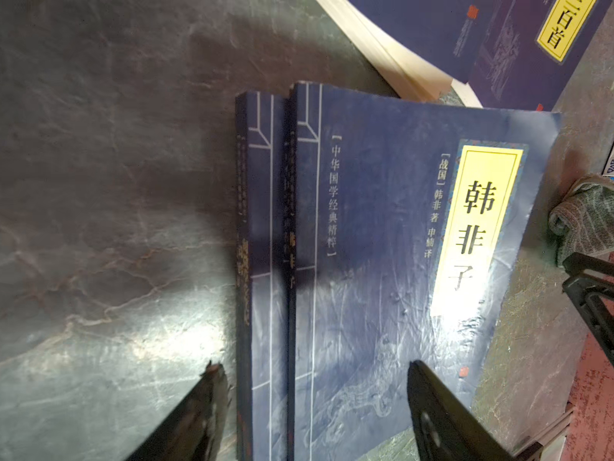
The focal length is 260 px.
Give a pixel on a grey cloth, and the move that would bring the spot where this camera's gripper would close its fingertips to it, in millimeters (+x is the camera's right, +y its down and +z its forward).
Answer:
[609, 217], offset (378, -65, 213)

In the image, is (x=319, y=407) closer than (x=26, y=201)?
No

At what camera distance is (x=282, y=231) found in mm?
110

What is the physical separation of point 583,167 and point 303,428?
19.52 inches

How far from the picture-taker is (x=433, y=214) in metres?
0.12

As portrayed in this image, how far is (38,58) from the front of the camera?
9.0cm

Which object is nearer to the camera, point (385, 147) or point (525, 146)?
point (385, 147)

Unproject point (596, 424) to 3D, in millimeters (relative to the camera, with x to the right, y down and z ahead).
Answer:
(638, 400, 543)

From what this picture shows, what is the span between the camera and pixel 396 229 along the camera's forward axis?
0.12 metres

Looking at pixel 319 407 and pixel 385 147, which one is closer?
pixel 385 147

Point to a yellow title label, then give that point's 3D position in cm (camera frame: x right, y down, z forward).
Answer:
(476, 223), at (8.9, -0.3, 13.1)

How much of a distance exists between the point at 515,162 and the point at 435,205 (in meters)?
0.05

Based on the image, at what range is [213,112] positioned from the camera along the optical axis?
4.64 inches

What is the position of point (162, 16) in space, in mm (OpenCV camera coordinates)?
(-56, -79, 104)

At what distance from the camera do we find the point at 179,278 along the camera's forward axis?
12.3 centimetres

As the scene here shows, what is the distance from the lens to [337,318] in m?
0.11

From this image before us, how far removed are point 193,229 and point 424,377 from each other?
0.11m

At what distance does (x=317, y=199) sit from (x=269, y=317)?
0.05 metres

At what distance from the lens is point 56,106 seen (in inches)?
3.71
